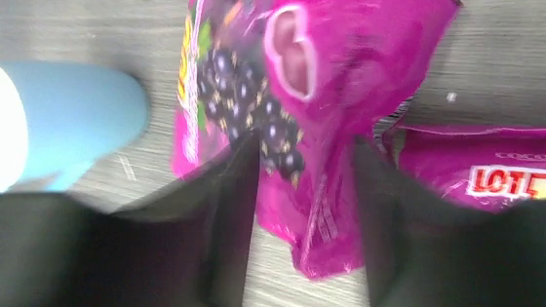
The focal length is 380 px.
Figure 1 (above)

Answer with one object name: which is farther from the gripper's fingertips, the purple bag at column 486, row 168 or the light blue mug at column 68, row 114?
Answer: The light blue mug.
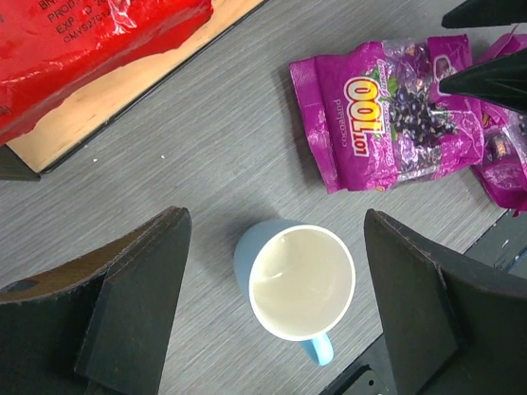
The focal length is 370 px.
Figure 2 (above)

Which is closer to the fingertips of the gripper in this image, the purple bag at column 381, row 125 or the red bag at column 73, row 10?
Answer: The red bag.
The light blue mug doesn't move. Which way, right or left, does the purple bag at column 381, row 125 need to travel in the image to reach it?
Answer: Left.
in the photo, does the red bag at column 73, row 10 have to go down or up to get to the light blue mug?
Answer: Down.
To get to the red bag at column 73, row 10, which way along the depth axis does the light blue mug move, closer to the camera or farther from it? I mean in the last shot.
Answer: Closer.
